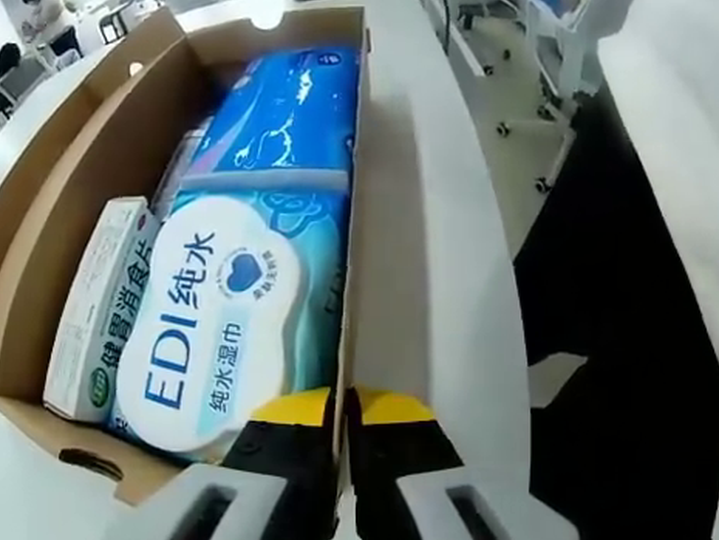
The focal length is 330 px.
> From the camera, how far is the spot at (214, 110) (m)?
About 0.241 metres.
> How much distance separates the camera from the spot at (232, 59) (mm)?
About 212 millimetres.
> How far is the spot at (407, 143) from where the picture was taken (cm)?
About 23.7 centimetres.
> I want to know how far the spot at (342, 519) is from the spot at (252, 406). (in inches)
About 3.5 inches.
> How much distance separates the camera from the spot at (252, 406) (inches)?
About 4.0 inches.
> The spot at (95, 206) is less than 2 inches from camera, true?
No.
